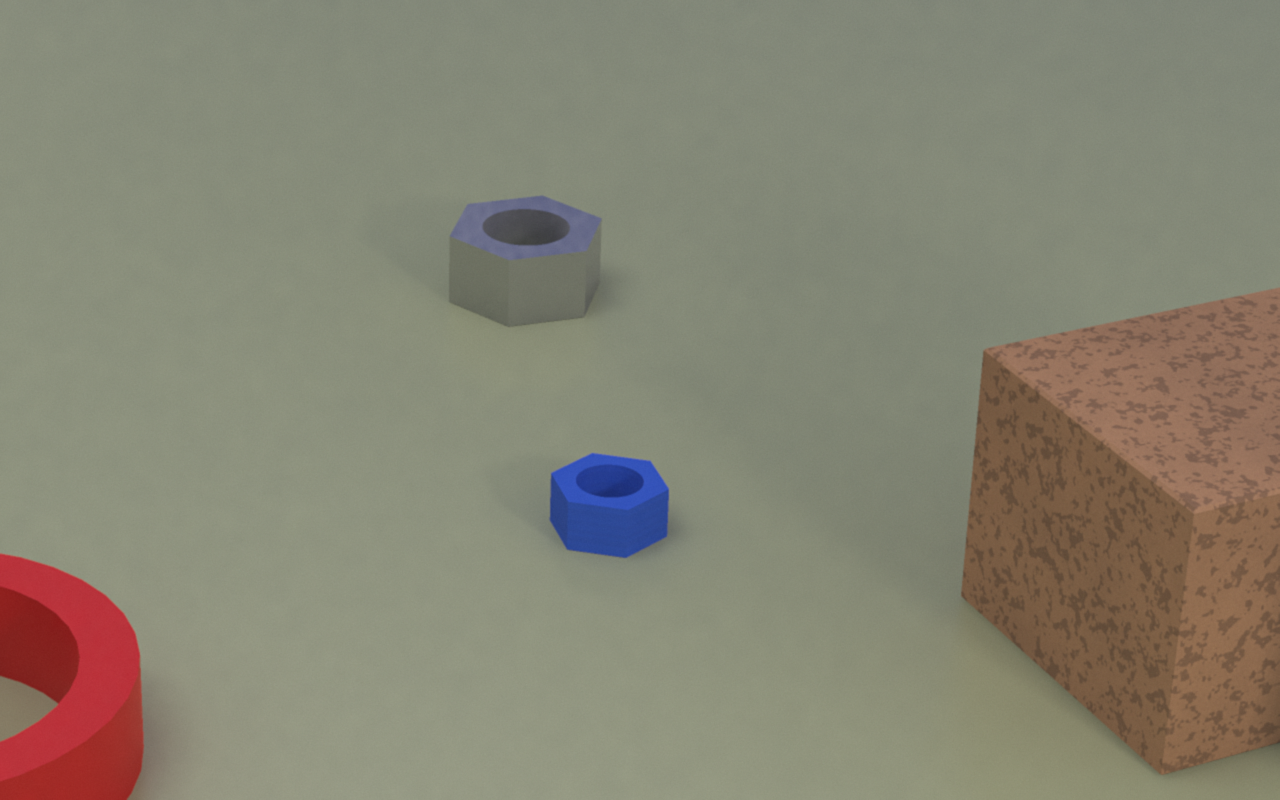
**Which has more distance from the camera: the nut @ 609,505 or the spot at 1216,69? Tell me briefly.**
The spot at 1216,69, it's more distant.

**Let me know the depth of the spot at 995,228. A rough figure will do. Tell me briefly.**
Approximately 100 cm.

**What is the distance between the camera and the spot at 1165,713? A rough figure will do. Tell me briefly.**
Depth: 73 cm.

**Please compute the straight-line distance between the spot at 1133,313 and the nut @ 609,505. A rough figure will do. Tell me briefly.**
Estimated: 21 cm.

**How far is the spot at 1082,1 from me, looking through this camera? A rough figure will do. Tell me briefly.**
Roughly 117 cm from the viewpoint.

